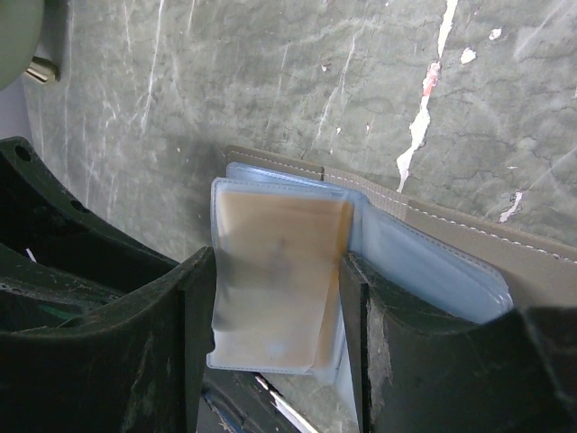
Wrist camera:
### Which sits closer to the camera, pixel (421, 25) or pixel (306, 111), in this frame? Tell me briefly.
Pixel (421, 25).

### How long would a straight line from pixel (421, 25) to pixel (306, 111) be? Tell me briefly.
It's about 0.055 m.

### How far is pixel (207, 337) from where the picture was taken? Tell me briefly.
0.129 m, roughly.

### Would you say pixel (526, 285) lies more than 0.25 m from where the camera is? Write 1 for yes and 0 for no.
0

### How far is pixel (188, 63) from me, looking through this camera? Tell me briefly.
Around 0.200 m.

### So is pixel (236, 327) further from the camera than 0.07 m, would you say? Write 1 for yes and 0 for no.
1

